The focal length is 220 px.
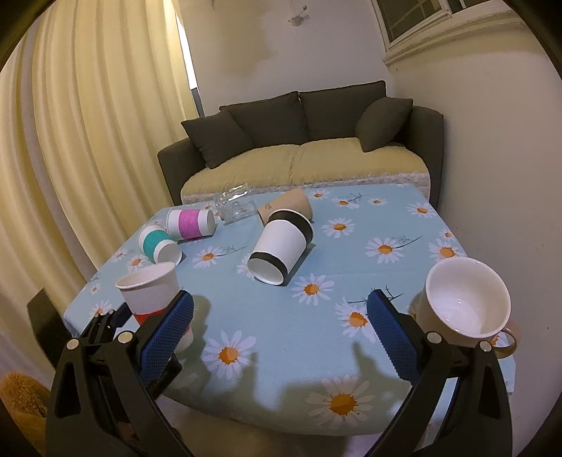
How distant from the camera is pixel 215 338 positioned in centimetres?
23.3

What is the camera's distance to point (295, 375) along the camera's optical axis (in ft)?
0.586

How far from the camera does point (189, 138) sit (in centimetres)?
104.6

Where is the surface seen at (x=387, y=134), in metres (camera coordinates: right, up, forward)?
(0.488, 0.441, 0.794)

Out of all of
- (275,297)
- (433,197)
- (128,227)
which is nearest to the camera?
(275,297)

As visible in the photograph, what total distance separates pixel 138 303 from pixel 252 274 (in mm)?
165

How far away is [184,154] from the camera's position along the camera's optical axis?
995 mm

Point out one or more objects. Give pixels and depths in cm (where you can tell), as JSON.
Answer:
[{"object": "teal-banded cup", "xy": [158, 248], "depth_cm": 34.5}, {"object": "clear glass", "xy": [236, 207]}, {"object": "tabletop", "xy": [281, 309], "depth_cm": 25.6}, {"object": "brown paper cup", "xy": [286, 204]}, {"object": "pink-banded cup", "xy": [191, 224], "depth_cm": 41.6}]

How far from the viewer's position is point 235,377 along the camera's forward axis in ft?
0.608

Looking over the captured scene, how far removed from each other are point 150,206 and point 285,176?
0.816m

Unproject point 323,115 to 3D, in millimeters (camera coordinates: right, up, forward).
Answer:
(269, 700, 1124)

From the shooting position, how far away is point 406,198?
414 millimetres

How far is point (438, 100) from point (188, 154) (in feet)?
4.012

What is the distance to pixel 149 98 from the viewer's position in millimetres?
980

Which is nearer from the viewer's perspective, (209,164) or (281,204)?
(281,204)

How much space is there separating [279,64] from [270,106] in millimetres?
370

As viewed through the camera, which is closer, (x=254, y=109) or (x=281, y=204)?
(x=281, y=204)

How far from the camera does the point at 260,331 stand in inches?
9.17
